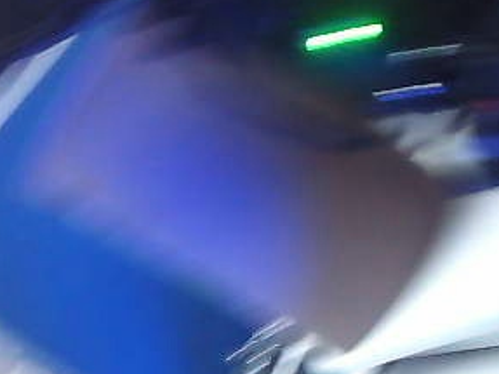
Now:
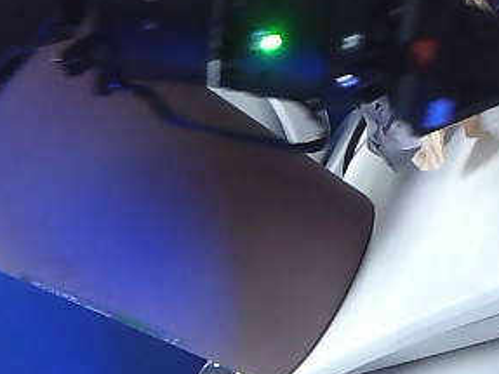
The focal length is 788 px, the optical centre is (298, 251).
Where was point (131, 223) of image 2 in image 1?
[216, 182]
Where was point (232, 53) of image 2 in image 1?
moved
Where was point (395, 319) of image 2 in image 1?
[472, 303]
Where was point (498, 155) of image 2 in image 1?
out of view
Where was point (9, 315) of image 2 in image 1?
[79, 262]
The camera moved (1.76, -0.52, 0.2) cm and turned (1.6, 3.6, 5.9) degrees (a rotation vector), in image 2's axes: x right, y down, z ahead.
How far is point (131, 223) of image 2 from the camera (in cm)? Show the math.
In image 1: (216, 182)
Lens distortion: small
With the camera's turn undone = (216, 182) rotated by (-1.6, -3.6, -5.9) degrees = (160, 215)
Shift in x = 160 - 131 = 29 px
Pixels from centre = 160 - 298 = -138 px
Depth = (focal length * move right - pixels from centre * move ahead) / shift = (788 * 1.76 - (-138) * 0.2) / 29 = (1386.88 - (-27.6)) / 29 = 1414.48 / 29 = 48.8 cm
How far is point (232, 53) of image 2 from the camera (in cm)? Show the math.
In image 1: it moved, so can't triangulate
Estimated depth: about 30.3 cm
